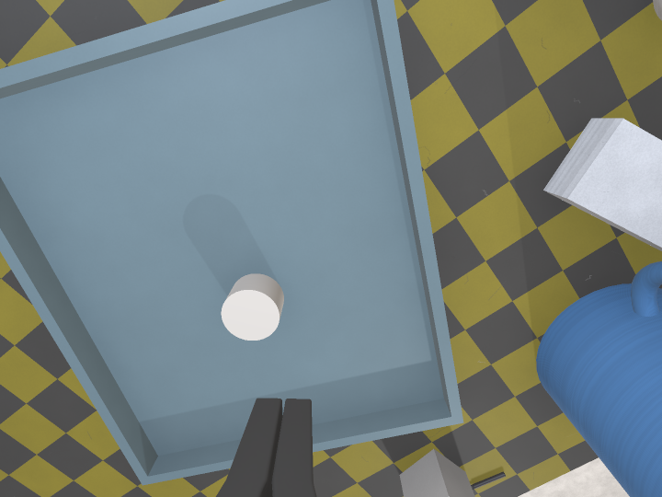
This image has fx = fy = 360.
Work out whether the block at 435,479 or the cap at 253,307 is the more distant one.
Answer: The block, by depth.
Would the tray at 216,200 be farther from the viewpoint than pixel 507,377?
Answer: No.
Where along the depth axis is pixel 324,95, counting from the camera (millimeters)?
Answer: Its depth is about 167 mm.
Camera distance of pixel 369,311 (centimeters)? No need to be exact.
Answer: Estimated at 21 cm.
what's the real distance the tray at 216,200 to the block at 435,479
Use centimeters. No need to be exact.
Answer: roughly 22 cm
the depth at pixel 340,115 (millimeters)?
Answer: Depth: 170 mm.
